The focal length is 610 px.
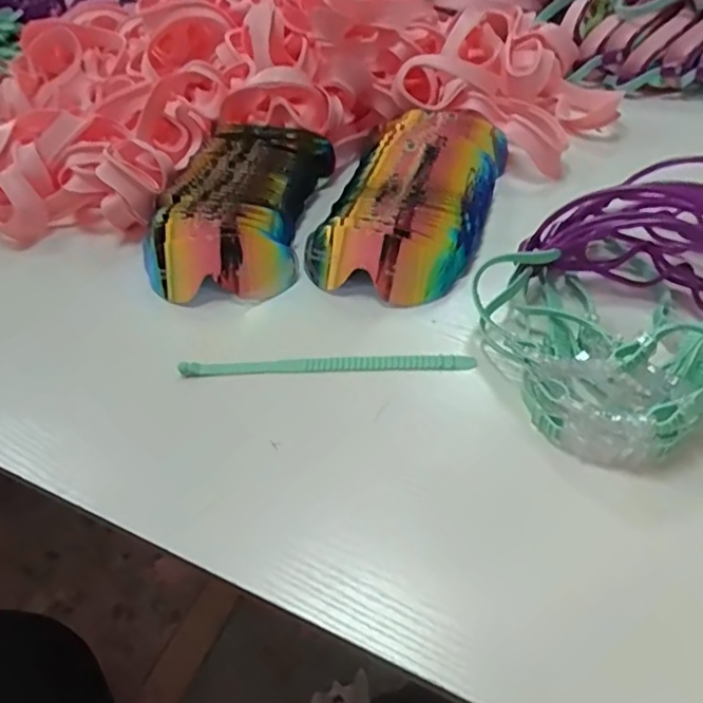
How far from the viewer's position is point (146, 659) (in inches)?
42.00

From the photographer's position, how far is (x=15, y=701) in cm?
66.8

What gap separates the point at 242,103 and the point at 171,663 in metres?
0.92

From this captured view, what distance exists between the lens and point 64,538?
119.8cm

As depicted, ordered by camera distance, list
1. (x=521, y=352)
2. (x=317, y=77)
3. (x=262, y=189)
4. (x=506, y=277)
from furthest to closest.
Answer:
(x=317, y=77)
(x=262, y=189)
(x=506, y=277)
(x=521, y=352)

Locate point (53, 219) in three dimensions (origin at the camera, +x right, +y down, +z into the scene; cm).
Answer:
(-29.0, -12.9, 59.7)

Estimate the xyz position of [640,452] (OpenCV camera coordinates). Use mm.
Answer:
(170, 60, 362)

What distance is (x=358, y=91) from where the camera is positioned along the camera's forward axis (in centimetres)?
64.0

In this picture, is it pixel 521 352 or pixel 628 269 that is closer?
pixel 521 352

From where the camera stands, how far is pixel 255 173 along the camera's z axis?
56.1cm

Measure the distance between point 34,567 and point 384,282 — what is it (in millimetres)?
1083

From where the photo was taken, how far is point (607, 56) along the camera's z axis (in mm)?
682

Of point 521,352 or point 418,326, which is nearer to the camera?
point 521,352

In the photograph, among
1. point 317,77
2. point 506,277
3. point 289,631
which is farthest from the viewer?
point 289,631

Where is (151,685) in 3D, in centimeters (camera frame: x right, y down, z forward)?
(-33.6, 56.2, 103.2)

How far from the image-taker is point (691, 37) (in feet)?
2.18

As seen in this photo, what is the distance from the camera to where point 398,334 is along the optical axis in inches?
18.80

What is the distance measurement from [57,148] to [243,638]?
84.7 centimetres

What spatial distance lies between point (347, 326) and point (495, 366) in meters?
0.12

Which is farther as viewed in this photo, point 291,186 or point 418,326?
point 291,186

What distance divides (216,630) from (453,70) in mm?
958

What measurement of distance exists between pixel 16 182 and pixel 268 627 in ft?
2.69

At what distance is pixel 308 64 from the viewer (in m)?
0.62
